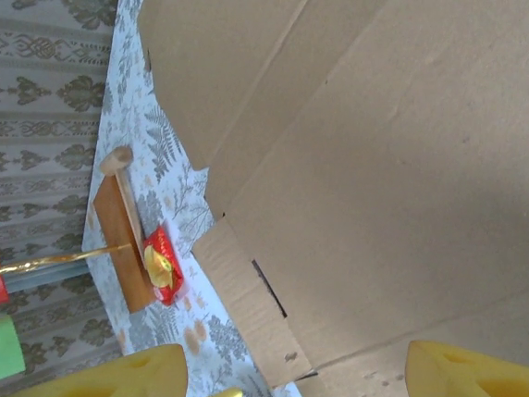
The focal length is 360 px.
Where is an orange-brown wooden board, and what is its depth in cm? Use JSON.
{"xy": [132, 275], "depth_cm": 56.3}
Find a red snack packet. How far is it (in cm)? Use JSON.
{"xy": [161, 261], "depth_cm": 47.9}
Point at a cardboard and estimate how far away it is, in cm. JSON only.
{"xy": [388, 145], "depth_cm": 22.1}
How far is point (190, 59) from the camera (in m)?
0.36
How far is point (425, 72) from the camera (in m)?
0.20
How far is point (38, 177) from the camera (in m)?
0.64
